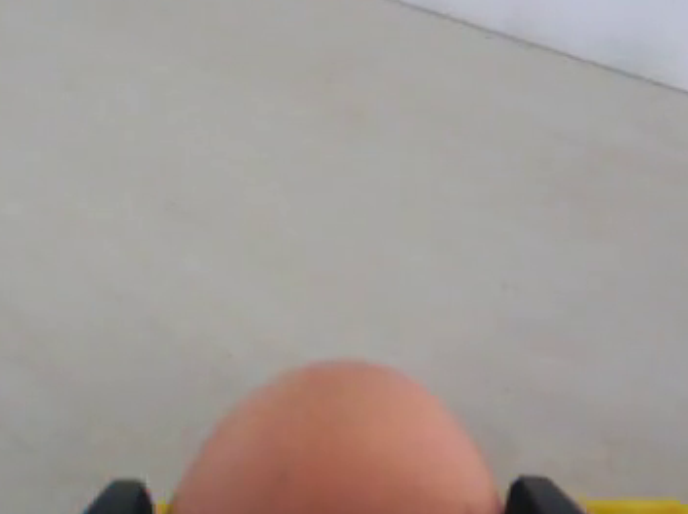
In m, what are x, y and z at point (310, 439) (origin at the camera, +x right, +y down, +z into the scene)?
(-0.004, 0.020, 0.104)

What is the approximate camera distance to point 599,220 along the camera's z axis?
0.445 m

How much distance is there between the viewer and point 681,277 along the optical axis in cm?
41.6

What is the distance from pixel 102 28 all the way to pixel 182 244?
0.708 feet

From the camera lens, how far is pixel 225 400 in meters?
0.408

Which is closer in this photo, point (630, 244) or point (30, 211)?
point (630, 244)

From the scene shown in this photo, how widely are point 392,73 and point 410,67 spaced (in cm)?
1.1

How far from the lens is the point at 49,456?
403 millimetres

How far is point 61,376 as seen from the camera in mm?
431

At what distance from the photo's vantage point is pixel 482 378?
1.298 feet

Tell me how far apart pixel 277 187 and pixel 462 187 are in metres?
0.095

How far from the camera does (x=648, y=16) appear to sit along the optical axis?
478 millimetres

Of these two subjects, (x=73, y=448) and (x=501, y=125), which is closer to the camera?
(x=73, y=448)

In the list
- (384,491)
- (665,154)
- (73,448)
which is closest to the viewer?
(384,491)

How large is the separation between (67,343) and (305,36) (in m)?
0.246

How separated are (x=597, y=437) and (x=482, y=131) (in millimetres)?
190

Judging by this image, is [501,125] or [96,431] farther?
[501,125]

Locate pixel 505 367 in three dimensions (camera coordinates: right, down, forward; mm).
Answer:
(67, 46, 398)

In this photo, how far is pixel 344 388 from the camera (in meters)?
0.113

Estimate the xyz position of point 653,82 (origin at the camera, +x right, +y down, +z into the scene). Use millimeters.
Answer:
(160, -90, 505)

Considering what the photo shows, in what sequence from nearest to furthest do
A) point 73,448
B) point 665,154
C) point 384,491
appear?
point 384,491 → point 73,448 → point 665,154

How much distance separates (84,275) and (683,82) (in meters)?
0.314

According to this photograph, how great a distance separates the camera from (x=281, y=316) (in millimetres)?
435
